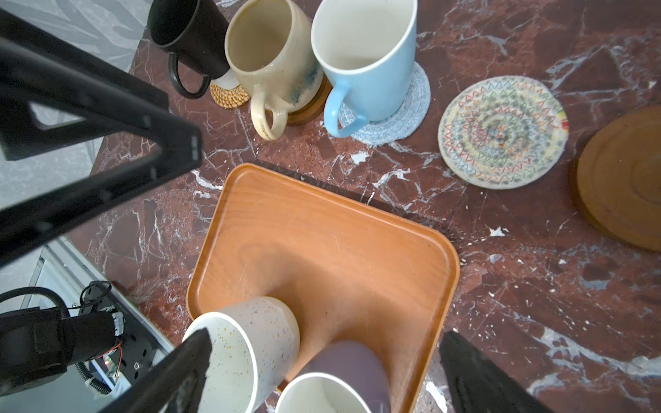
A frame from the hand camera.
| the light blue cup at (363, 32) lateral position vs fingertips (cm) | right by 5 |
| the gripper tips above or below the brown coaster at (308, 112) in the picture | below |
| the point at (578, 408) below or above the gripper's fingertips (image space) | below |
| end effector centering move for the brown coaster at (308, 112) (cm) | left by 1, up by 5 |
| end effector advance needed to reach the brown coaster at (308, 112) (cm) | 26 |
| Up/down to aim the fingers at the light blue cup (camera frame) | up |
